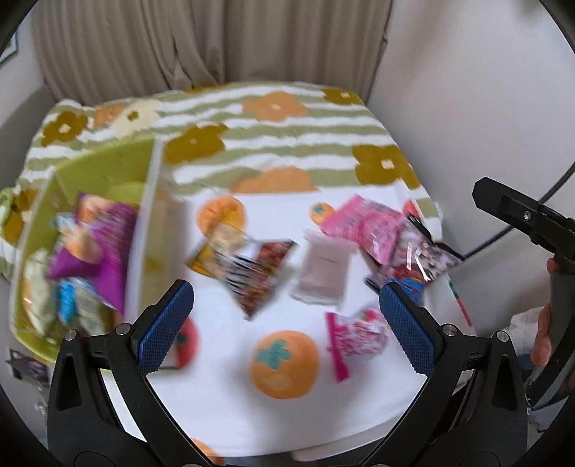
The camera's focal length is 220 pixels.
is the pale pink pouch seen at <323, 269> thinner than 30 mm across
no
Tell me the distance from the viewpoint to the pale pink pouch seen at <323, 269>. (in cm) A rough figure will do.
30 cm
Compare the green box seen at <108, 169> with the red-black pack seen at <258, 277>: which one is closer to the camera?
the red-black pack
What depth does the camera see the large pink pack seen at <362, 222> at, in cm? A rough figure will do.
34 cm
